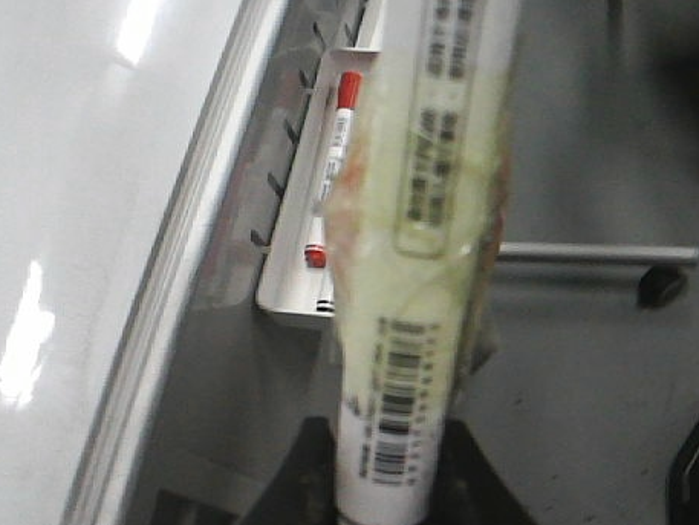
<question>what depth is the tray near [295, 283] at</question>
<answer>449 millimeters</answer>
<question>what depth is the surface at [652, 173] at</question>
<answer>1192 millimeters</answer>
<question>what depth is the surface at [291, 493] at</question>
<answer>89 millimeters</answer>
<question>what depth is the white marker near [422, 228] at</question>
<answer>92 millimeters</answer>
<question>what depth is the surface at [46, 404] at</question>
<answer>262 millimeters</answer>
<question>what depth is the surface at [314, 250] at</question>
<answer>453 millimeters</answer>
